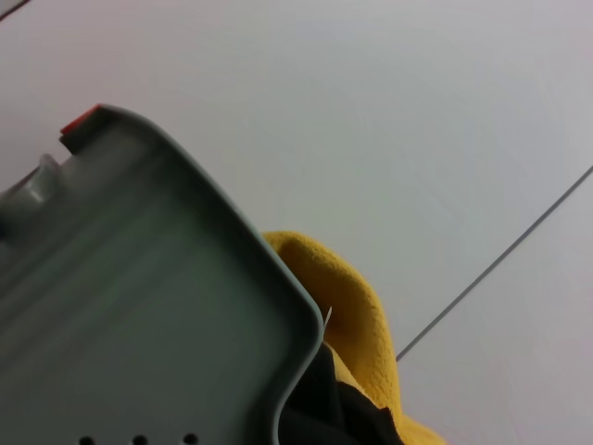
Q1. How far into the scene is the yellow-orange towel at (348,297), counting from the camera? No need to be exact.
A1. about 25 centimetres

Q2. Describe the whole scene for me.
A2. A dark grey plastic object with rounded corners fills the lower left, with a small red part near its top edge. Behind it is a folded yellow-orange cloth with something black beside it. The background is a plain pale surface crossed by a thin dark diagonal line.

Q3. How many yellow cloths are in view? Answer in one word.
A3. One

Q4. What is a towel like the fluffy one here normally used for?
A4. It is normally used for drying or wiping things.

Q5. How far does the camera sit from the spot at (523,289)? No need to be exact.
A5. about 54 centimetres

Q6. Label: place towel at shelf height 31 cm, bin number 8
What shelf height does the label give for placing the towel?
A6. 31 cm

